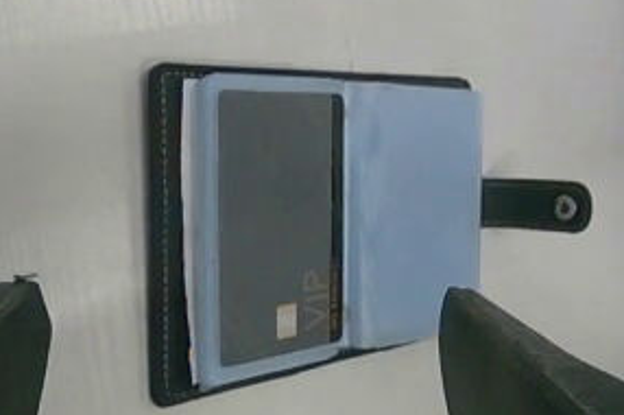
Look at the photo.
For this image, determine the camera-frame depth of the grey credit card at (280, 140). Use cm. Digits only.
27.7
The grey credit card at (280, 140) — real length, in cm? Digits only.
8.5
